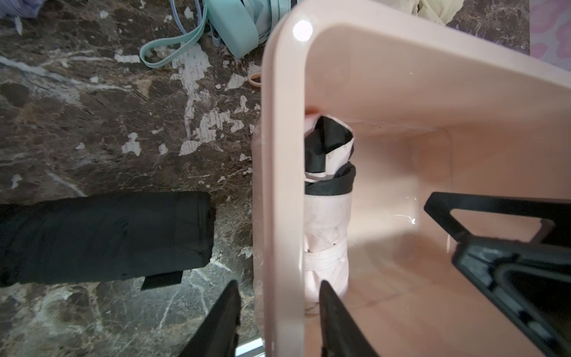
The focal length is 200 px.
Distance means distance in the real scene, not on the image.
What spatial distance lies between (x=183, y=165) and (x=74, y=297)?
134mm

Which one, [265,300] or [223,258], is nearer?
[265,300]

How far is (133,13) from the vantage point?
0.569ft

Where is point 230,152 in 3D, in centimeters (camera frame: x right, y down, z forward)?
(-4.9, -2.4, 20.4)

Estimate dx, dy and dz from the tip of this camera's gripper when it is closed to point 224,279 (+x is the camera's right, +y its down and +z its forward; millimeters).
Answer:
(-56, 47, 111)

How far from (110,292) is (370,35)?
10.05 inches

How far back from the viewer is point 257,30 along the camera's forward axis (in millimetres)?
179

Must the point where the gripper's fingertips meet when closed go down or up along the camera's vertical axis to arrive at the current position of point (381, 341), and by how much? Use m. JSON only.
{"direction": "down", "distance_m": 0.085}

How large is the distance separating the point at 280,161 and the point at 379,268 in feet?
0.893

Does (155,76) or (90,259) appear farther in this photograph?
(155,76)

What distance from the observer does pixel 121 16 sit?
0.171 meters

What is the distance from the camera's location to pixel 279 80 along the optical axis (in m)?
0.067

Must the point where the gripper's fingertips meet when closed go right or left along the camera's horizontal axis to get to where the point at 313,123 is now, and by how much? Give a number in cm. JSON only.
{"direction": "right", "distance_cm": 2.6}

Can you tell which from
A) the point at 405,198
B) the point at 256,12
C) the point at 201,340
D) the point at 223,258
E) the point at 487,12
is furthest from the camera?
the point at 487,12

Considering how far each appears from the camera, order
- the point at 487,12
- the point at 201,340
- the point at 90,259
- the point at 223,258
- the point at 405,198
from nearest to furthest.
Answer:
the point at 201,340 → the point at 90,259 → the point at 223,258 → the point at 405,198 → the point at 487,12

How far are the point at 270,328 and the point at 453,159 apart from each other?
0.300 meters

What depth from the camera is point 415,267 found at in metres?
0.281

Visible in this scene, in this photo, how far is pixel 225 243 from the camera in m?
0.205

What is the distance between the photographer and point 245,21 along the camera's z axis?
0.570 ft

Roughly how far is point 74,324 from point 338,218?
0.764 ft

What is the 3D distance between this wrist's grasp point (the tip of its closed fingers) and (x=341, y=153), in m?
0.093

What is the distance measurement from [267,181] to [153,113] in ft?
0.540

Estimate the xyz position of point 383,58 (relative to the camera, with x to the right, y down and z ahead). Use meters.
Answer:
(0.053, -0.056, 0.101)

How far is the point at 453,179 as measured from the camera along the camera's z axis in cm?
25.5

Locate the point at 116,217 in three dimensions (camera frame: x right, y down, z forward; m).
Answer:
(-0.121, 0.028, 0.149)

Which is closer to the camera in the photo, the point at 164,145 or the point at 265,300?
the point at 265,300

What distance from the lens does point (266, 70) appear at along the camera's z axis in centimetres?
6.9
